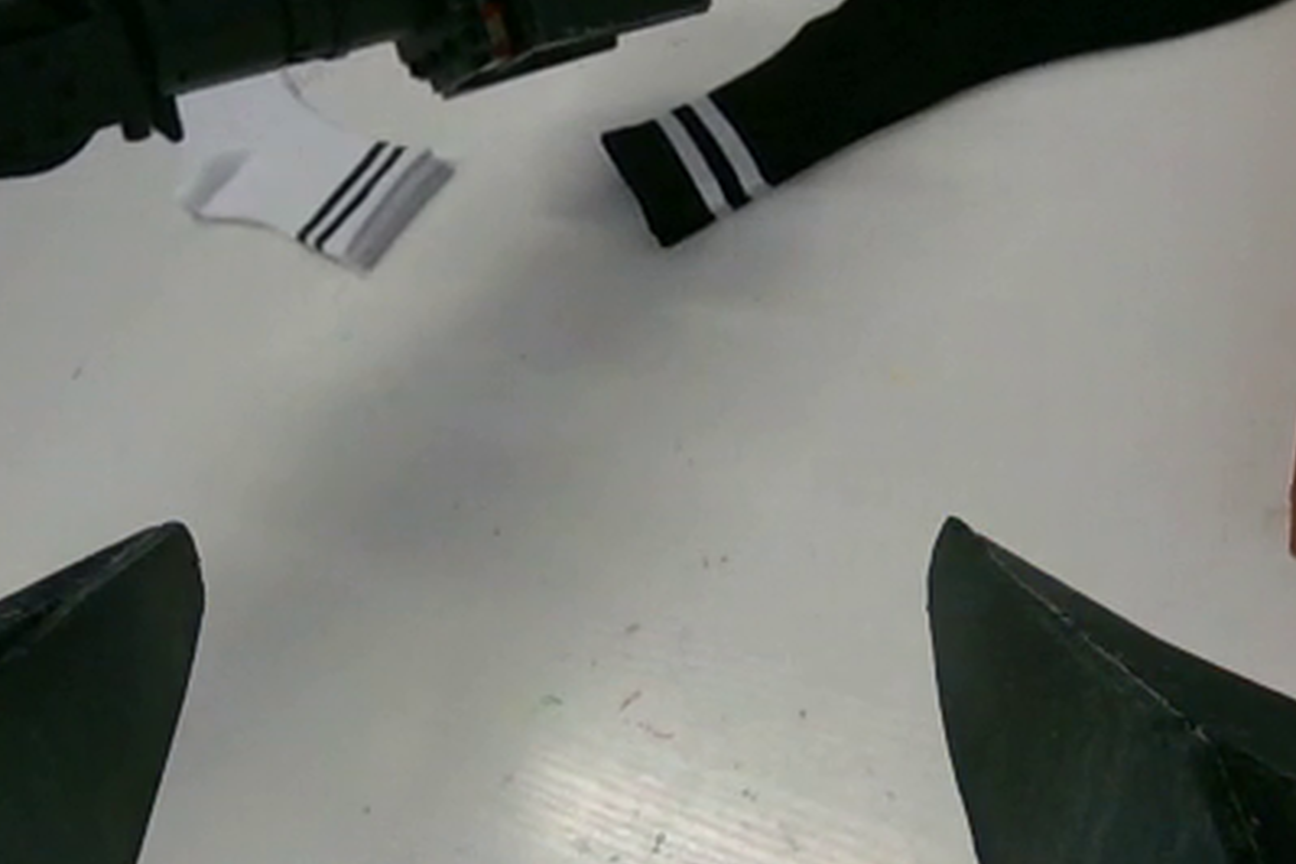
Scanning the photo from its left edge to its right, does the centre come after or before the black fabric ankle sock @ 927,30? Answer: before
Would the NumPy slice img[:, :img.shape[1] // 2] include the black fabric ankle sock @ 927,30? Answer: no
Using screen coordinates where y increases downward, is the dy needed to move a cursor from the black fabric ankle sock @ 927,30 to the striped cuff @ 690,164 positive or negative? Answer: positive
